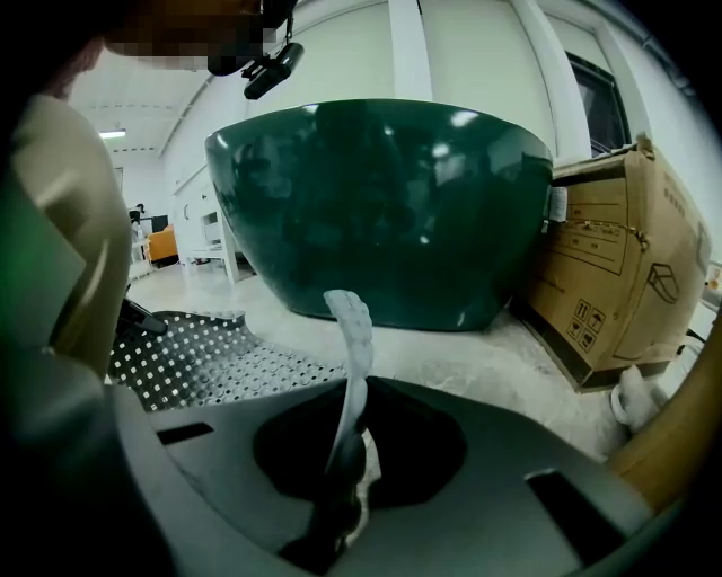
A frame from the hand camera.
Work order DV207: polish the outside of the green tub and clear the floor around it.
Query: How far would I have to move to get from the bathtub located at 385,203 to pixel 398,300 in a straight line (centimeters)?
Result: Approx. 21.6 cm
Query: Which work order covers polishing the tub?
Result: The polishing is covered by work order DV207.
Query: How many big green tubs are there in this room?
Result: There is one big green tub.
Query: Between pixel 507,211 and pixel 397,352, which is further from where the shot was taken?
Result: Pixel 397,352
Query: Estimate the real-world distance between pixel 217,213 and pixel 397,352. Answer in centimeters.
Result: Approx. 110.1 cm
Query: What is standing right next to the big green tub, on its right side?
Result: A cardboard box
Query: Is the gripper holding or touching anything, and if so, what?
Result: Nothing that I can see
